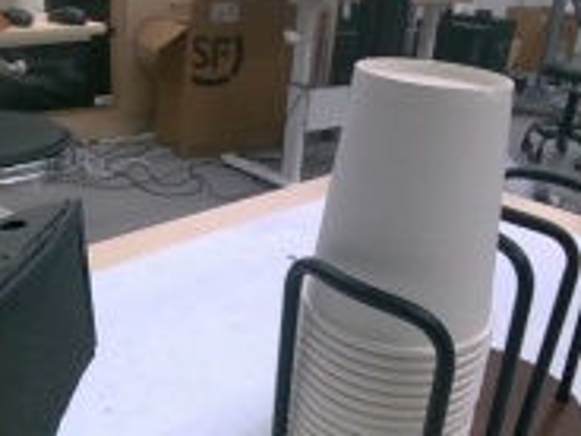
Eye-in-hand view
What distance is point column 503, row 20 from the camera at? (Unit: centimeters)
436.0 cm
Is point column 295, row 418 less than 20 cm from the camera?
no
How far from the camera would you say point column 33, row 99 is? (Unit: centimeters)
270.4 cm
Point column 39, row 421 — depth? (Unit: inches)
3.4 in
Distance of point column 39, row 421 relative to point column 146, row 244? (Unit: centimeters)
47.3 cm
